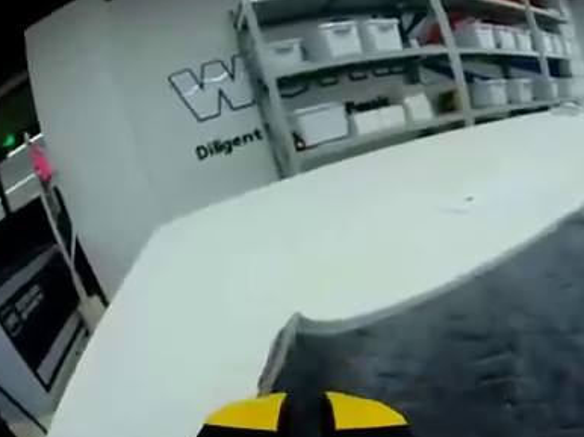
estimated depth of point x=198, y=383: 19 cm
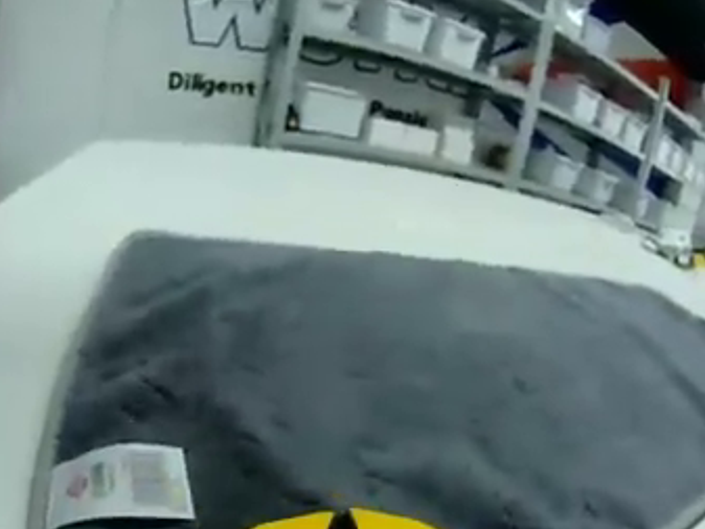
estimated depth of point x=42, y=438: 13 cm
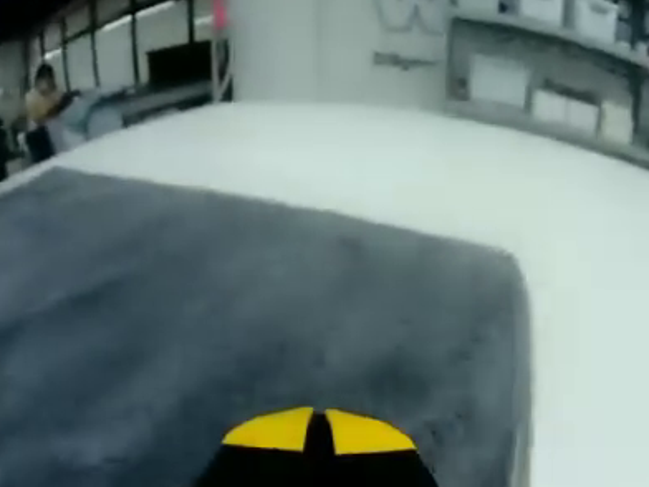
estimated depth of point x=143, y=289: 21 cm
